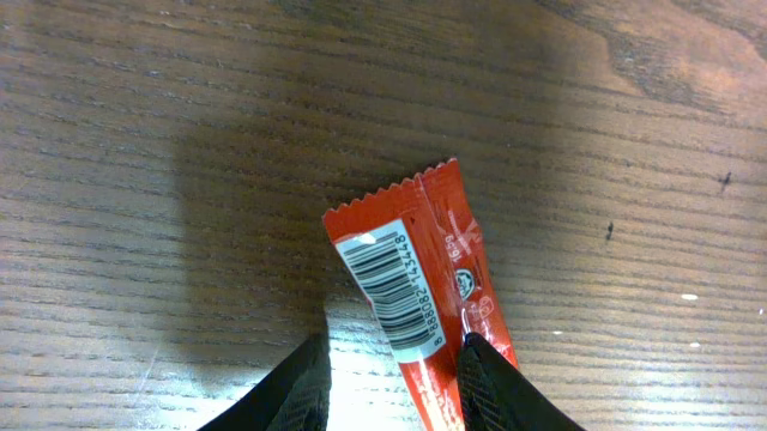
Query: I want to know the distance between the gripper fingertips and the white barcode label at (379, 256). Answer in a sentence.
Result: The white barcode label at (379, 256) lies roughly 28 mm from the fingertips.
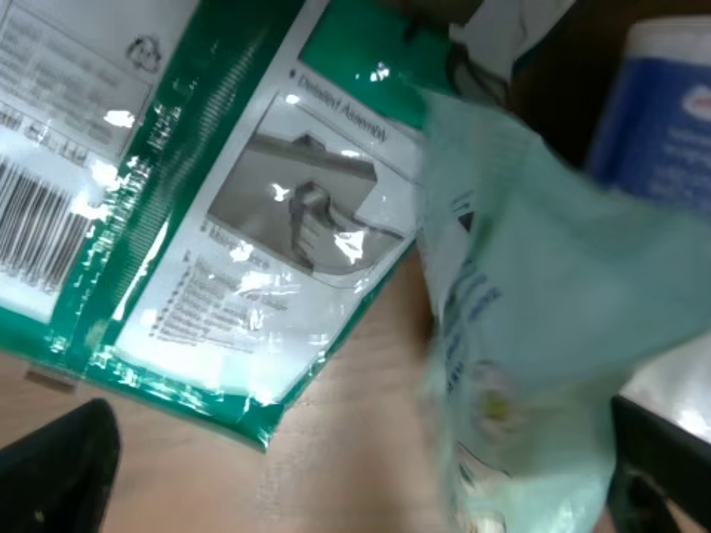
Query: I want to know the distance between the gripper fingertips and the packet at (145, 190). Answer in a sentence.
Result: The packet at (145, 190) lies roughly 81 mm from the fingertips.
